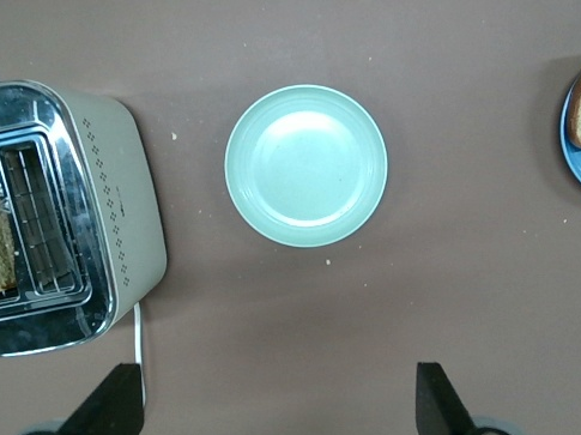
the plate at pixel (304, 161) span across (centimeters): 20
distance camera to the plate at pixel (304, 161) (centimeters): 59
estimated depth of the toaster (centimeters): 41
